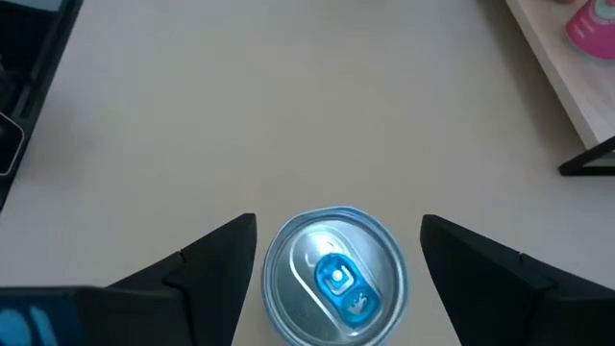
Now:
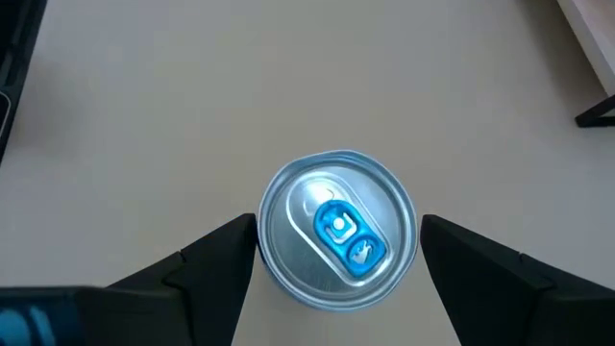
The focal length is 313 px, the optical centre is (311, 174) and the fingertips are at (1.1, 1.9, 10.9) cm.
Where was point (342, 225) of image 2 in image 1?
[340, 277]
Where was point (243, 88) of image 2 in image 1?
[247, 128]
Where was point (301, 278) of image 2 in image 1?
[299, 325]
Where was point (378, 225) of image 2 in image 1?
[373, 279]
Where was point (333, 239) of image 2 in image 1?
[332, 290]
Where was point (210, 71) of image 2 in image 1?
[217, 111]
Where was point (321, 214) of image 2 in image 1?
[321, 266]
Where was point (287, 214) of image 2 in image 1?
[290, 264]
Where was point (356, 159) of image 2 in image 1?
[359, 214]
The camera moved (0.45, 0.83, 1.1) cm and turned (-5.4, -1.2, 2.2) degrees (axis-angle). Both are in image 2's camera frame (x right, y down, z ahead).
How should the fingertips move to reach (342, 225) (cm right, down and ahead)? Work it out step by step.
Match in image 1: (340, 277)
Lens distortion: small
Without the rotation = (340, 277) rotated by (5.4, 1.2, -2.2) degrees = (349, 244)
Disparity in y = 244 - 225 = 19 px
Pixels from centre = 244 - 174 = 70 px
Depth = (focal length · move down - pixels from centre · move ahead) / disparity = (313 · 0.83 - 70 · 1.1) / 19 = (259.79 - 77) / 19 = 182.79 / 19 = 9.6 cm
Right of the camera = (x - centre x) · depth / focal length = (342 - 311) · 9.6 / 313 = 1.0 cm
Down from the camera = (y - centre y) · depth / focal length = (225 - 174) · 9.6 / 313 = 1.6 cm
Offset = (right, down, depth) - fingertips = (1.0, 1.6, 9.6) - (1.1, 1.9, 10.9) = (-0.1, -0.3, -1.3) cm
If I closed now, would that point be between the fingertips? yes
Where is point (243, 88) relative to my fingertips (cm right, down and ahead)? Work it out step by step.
Match in image 1: (247, 128)
Lens distortion: small
Without the rotation = (247, 128) rotated by (5.4, 1.2, -2.2) degrees = (250, 100)
Disparity in y = 100 - 88 = 12 px
Pixels from centre = 100 - 174 = -74 px
Depth = (focal length · move down - pixels from centre · move ahead) / disparity = (313 · 0.83 - (-74) · 1.1) / 12 = (259.79 - (-81.4)) / 12 = 341.19 / 12 = 28.4 cm
Right of the camera = (x - centre x) · depth / focal length = (243 - 311) · 28.4 / 313 = -6.2 cm
Down from the camera = (y - centre y) · depth / focal length = (88 - 174) · 28.4 / 313 = -7.8 cm
Offset = (right, down, depth) - fingertips = (-6.2, -7.8, 28.4) - (1.1, 1.9, 10.9) = (-7.3, -9.7, 17.5) cm
If I closed now, would that point be between the fingertips? no
